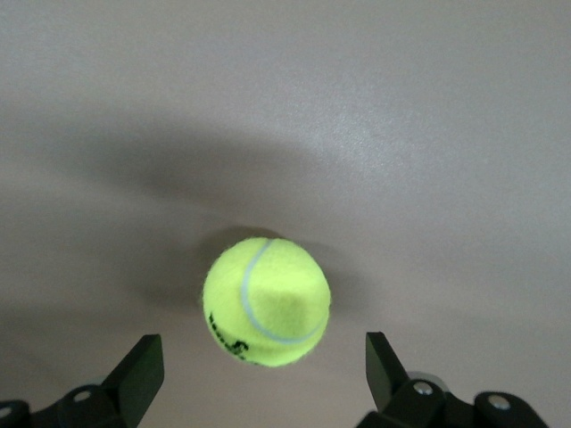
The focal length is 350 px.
> my fingertips and the yellow-green tennis ball, less than 1 centimetre apart?
1: Yes 2: No
2
